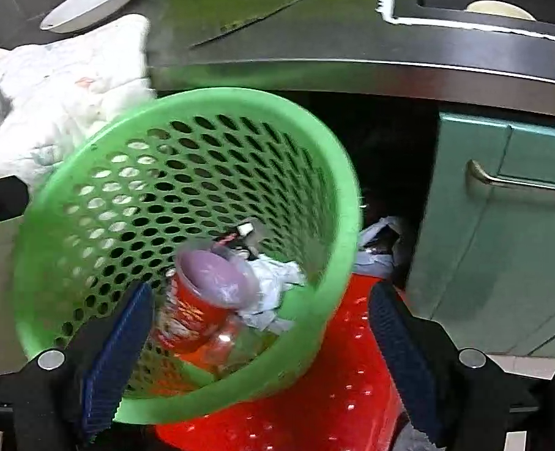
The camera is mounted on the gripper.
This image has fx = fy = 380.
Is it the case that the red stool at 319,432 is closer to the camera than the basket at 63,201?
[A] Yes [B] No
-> B
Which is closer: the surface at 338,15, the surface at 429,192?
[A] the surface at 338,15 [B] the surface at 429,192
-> A
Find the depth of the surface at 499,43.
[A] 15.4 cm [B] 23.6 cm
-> B
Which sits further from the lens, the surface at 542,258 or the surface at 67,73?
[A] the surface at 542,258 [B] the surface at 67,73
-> A
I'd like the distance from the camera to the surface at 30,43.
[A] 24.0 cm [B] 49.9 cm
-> B
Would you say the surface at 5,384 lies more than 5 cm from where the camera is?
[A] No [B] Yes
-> B
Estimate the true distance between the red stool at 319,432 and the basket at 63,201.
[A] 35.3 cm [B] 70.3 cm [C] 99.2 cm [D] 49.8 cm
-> A
